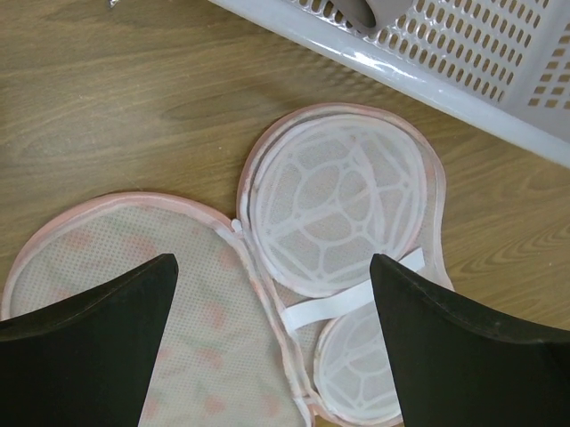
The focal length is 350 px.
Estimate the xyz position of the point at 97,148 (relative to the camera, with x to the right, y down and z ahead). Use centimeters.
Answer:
(-13.4, -4.9, 24.5)

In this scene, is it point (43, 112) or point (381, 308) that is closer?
point (381, 308)

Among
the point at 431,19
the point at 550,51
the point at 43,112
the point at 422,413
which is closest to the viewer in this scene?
the point at 422,413

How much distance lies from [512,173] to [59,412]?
0.391 m

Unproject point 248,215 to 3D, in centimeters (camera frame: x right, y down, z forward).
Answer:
(-2.9, -0.2, 26.8)

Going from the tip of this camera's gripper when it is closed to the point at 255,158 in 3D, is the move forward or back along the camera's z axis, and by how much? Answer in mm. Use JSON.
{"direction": "forward", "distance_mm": 104}

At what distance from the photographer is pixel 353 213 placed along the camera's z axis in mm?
301

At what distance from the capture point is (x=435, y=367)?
0.087 meters

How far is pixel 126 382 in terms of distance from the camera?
0.339ft

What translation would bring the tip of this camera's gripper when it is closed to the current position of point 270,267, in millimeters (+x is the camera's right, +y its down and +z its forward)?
(-7, 21, 128)

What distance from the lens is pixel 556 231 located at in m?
0.378

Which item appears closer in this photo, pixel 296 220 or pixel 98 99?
pixel 98 99

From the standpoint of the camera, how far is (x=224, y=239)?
284mm

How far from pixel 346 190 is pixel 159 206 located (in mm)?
150

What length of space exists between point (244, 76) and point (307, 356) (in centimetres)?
24.0

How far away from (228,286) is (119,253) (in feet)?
0.294

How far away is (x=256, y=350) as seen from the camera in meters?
0.318

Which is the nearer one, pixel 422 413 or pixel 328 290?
pixel 422 413

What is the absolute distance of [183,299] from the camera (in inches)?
11.34

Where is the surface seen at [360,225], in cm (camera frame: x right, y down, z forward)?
(6.3, 0.7, 30.4)

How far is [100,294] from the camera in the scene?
0.097 metres

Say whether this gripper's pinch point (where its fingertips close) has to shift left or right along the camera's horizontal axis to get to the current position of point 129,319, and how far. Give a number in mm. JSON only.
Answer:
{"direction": "left", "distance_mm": 42}

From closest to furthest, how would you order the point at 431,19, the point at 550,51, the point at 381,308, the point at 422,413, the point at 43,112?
1. the point at 422,413
2. the point at 381,308
3. the point at 43,112
4. the point at 431,19
5. the point at 550,51

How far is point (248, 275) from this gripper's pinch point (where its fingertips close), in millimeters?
136

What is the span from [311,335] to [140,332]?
0.220m

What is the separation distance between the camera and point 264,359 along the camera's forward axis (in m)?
0.323

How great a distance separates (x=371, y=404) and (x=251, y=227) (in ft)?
0.738
